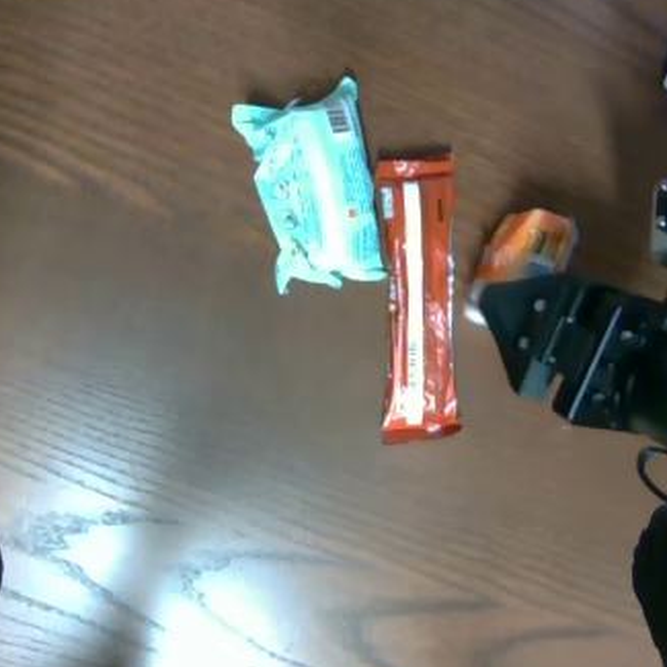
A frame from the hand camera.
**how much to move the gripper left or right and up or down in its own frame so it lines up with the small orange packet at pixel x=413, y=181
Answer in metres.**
0.061 metres right, 0.040 metres down

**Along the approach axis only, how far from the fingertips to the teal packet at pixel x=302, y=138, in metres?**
About 0.318 metres

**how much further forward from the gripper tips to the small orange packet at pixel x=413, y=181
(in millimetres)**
About 333 millimetres

